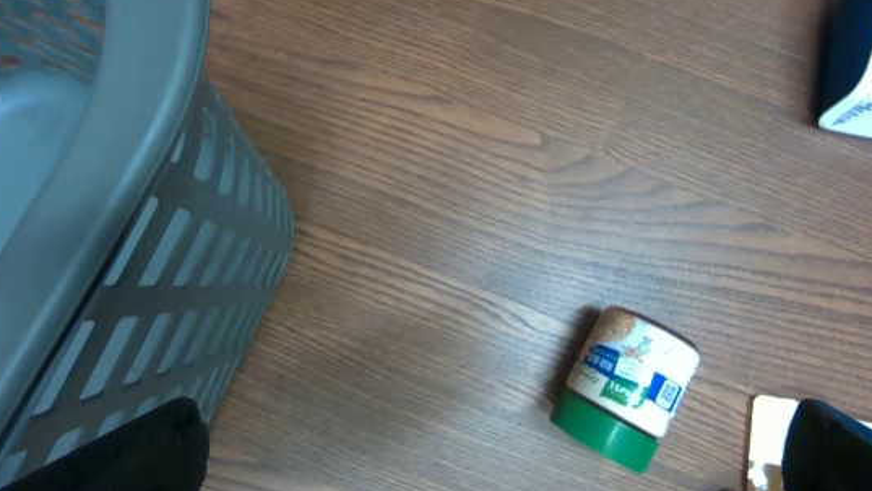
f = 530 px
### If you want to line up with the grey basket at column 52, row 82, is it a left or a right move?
left

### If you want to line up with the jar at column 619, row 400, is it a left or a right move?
right

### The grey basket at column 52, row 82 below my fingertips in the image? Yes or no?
no

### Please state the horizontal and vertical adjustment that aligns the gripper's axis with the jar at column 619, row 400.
right by 9 centimetres, down by 14 centimetres

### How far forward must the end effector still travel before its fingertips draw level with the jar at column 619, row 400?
16 centimetres

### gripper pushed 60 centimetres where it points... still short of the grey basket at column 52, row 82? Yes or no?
no

